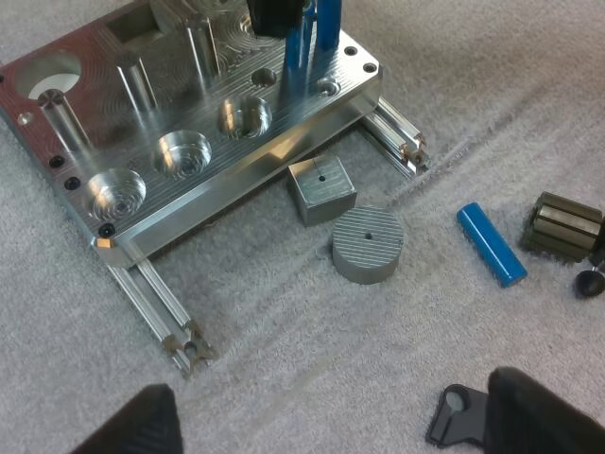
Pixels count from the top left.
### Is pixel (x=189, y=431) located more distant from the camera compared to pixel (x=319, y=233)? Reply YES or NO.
NO

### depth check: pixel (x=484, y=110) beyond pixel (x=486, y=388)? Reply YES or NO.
YES

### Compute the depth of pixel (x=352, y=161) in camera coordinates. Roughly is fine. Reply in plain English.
Along the camera's viewing axis, pixel (x=352, y=161) is 46 centimetres out.

